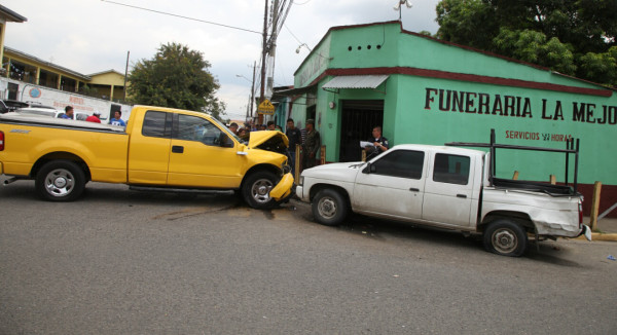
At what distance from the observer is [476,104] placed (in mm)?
11039

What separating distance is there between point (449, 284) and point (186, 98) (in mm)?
37379

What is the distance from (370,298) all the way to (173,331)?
1.90 metres

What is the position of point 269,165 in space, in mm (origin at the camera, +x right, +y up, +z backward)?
(-778, 31, -8492)

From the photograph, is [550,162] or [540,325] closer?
[540,325]

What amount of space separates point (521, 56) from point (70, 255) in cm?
1443

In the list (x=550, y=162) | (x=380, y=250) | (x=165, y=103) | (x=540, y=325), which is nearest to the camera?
(x=540, y=325)

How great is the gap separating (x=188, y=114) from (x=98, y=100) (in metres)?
31.3

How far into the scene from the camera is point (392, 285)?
4605mm

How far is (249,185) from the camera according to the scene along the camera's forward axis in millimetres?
8305

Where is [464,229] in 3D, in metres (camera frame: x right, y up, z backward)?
(2.49, -1.00, -6.74)

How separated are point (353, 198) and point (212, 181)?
2.75 meters

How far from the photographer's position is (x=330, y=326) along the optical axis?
347cm

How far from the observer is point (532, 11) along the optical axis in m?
15.5

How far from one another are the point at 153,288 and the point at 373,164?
4.39m

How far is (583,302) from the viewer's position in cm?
457

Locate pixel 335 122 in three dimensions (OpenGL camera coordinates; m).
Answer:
(0.76, 1.25, -11.80)

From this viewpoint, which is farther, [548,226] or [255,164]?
[255,164]

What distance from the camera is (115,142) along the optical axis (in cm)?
764

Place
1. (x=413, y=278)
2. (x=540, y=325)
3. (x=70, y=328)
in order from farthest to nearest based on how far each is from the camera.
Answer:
1. (x=413, y=278)
2. (x=540, y=325)
3. (x=70, y=328)

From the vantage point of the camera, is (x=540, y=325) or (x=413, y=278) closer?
(x=540, y=325)

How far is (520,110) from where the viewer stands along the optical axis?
1115 cm

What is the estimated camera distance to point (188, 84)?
39531 millimetres
